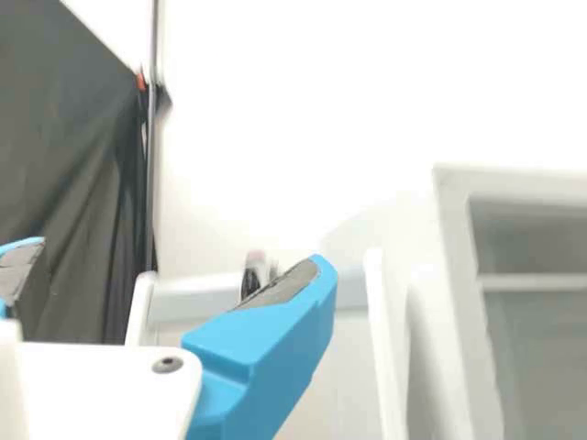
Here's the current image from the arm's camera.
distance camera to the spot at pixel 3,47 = 0.607 metres
